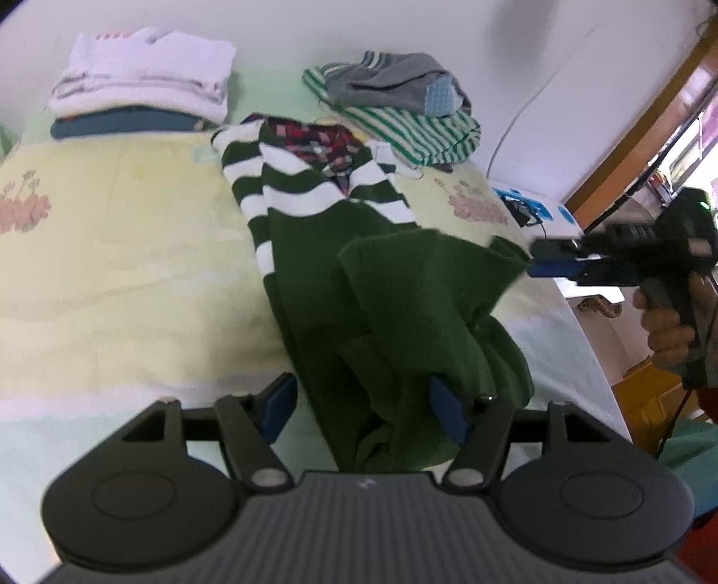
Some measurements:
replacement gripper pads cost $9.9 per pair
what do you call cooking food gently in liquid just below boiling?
simmering
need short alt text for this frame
Robot grippers handling a garment on a bed, with folded clothes stacked behind it.
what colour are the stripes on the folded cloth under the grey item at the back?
They're green and white.
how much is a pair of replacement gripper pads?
$9.9
For point <490, 98> and the dark green sweater @ <323, 288>, which is farther from the camera?
point <490, 98>
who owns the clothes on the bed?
Can't tell who owns them from the photo.
In terms of distance to the camera, which is greater: the pale yellow bedspread @ <126, 252> or point <278, 497>?
pale yellow bedspread @ <126, 252>
